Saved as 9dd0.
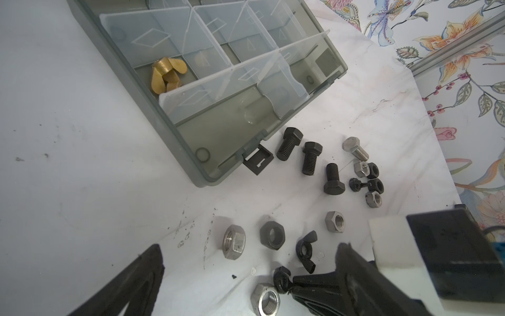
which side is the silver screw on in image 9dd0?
right
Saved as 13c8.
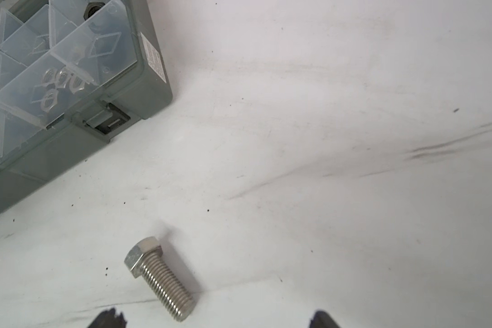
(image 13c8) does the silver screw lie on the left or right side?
left
